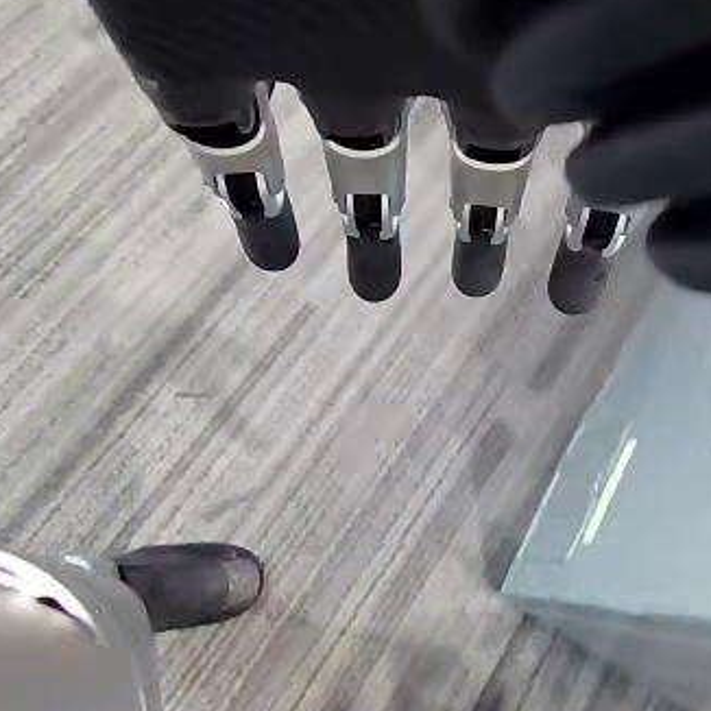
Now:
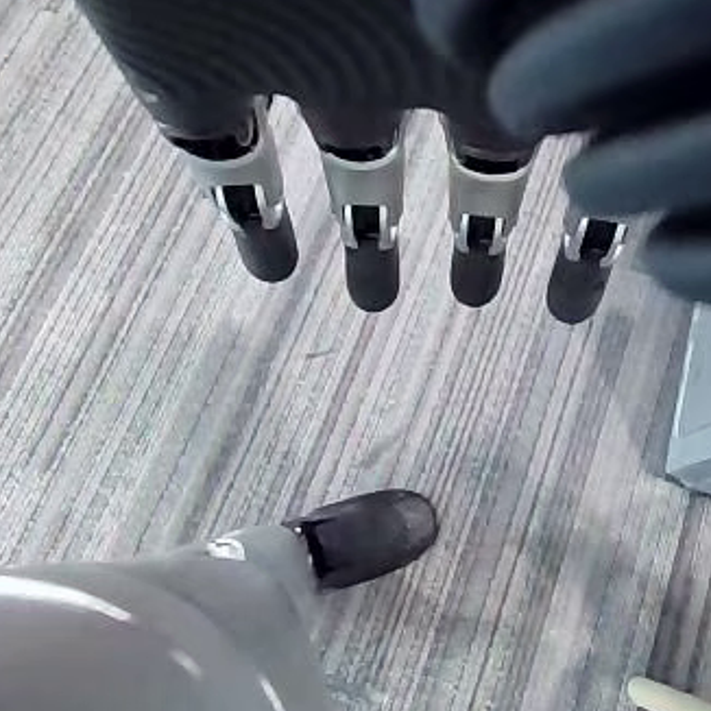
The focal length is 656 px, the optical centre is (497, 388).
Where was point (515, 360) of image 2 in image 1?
[391, 447]
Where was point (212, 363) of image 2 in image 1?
[75, 379]
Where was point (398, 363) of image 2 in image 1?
[269, 421]
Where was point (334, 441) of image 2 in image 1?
[181, 487]
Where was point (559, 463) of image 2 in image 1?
[405, 558]
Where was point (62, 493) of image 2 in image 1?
out of view
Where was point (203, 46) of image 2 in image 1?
on the gripper
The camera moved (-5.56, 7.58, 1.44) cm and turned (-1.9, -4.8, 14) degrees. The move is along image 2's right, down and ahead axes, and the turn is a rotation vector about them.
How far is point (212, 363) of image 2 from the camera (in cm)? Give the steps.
In image 1: (75, 379)
Lens distortion: small
Without the rotation = (75, 379) rotated by (1.9, 4.8, -14) degrees = (156, 449)
Shift in y = 449 - 363 = 86 px
Pixels from centre = 449 - 388 = 61 px
Depth = (focal length × move down - pixels from centre × move ahead) / shift = (656 × 7.58 - 61 × 1.44) / 86 = (4972.48 - 87.84) / 86 = 4884.64 / 86 = 56.8 cm
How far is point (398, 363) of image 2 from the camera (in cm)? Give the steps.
In image 1: (269, 421)
Lens distortion: small
Without the rotation = (269, 421) rotated by (1.9, 4.8, -14) degrees = (341, 445)
Shift in y = 445 - 363 = 82 px
Pixels from centre = 445 - 388 = 57 px
Depth = (focal length × move down - pixels from centre × move ahead) / shift = (656 × 7.58 - 57 × 1.44) / 82 = (4972.48 - 82.08) / 82 = 4890.4 / 82 = 59.6 cm
